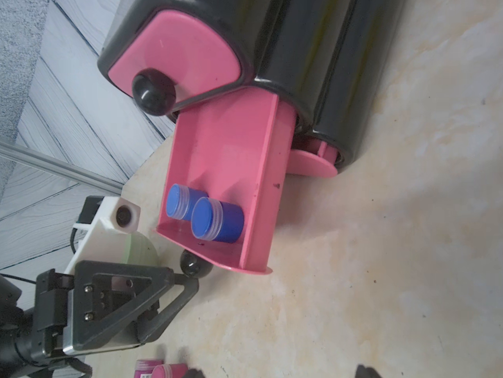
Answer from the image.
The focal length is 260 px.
The straight-line distance between the gripper tips and the blue can located at (216, 216) is 13.5 centimetres.
